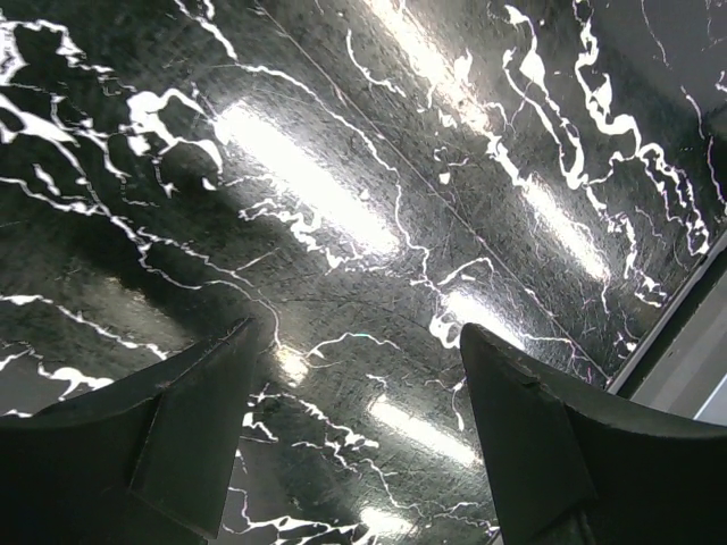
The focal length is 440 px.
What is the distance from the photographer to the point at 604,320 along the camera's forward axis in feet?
1.14

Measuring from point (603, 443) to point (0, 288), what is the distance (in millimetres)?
210

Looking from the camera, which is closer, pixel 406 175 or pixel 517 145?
pixel 406 175

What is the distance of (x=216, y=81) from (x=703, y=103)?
33.9cm

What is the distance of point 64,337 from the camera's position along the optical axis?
187 mm

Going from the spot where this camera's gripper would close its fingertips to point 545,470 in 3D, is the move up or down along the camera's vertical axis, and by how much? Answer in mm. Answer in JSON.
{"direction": "down", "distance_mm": 17}

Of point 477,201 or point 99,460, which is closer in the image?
point 99,460

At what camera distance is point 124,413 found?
0.07 meters

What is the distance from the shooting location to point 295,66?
0.635ft

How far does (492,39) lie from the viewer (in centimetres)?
23.0

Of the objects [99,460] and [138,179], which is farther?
[138,179]

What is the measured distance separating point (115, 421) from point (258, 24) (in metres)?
0.17

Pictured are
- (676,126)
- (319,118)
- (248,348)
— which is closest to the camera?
(248,348)

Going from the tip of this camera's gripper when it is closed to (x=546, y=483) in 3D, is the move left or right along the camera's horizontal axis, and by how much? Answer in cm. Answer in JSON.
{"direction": "right", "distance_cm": 3.6}

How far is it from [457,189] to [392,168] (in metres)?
0.04

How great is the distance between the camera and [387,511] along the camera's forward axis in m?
0.31

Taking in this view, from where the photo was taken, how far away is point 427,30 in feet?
0.70

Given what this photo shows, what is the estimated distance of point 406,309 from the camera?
261 millimetres

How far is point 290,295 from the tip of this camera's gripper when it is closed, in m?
0.09

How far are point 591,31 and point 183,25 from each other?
8.82 inches

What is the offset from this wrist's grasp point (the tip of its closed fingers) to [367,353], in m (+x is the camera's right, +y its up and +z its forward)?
(0.003, -0.026, 0.109)

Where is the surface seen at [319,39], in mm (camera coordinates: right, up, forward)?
(-20, 105, 194)

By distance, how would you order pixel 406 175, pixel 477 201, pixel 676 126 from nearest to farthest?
pixel 406 175 < pixel 477 201 < pixel 676 126

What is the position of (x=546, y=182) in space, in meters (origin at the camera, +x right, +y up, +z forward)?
(0.114, 0.059, 0.276)

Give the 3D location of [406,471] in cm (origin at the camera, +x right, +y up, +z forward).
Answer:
(2.8, -13.4, 30.4)

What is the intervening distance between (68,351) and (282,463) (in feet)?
0.42

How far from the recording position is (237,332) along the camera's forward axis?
0.13 m
